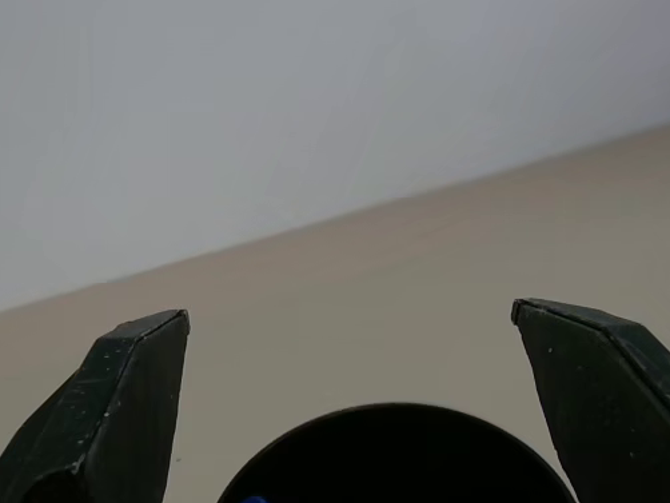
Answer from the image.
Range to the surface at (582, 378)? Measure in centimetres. The camera is 8.4 cm from the surface at (582, 378).
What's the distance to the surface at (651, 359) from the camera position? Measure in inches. The surface at (651, 359) sits about 2.9 in away.
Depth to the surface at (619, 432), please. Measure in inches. Somewhere near 2.9 in.
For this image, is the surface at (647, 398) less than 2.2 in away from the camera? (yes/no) no
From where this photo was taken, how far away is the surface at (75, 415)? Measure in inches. Somewhere near 2.4 in.
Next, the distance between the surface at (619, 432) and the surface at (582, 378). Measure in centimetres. roughly 1.1 cm
